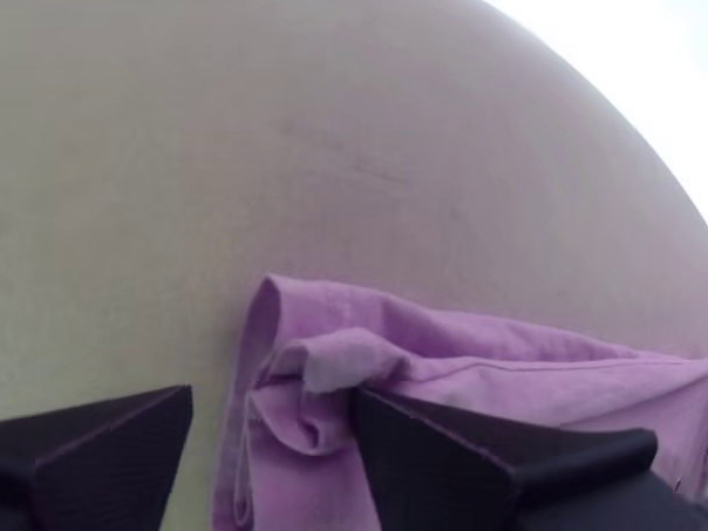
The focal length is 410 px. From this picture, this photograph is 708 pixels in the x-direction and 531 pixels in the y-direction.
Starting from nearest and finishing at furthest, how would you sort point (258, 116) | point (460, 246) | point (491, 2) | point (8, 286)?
1. point (8, 286)
2. point (258, 116)
3. point (460, 246)
4. point (491, 2)

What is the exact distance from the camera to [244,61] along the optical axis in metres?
0.134

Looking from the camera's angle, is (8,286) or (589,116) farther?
(589,116)

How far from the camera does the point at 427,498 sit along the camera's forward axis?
6.6cm

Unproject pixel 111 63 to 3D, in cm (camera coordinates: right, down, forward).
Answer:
(-8.2, -7.5, 11.3)

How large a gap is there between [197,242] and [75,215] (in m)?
0.042

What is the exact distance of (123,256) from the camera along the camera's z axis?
11.1cm

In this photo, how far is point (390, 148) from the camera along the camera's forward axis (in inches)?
6.17

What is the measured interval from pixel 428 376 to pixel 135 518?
0.096 meters

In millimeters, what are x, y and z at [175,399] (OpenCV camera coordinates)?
(-41, 31, 84)

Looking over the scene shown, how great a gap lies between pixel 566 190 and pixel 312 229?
0.158 metres

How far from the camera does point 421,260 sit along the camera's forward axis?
15.7cm

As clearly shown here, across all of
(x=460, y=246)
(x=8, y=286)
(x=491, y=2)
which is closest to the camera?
(x=8, y=286)

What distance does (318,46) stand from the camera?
148mm

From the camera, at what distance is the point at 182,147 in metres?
0.122

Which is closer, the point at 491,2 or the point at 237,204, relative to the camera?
the point at 237,204

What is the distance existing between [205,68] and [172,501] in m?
0.154

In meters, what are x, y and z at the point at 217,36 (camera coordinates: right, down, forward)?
(-0.047, -0.089, 0.131)

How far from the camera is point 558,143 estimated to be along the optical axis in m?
0.211

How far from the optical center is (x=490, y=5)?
0.205m

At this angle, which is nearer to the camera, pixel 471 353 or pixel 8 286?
pixel 8 286

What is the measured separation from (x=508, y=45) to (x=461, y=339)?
17.9cm

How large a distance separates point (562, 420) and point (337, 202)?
5.32 inches
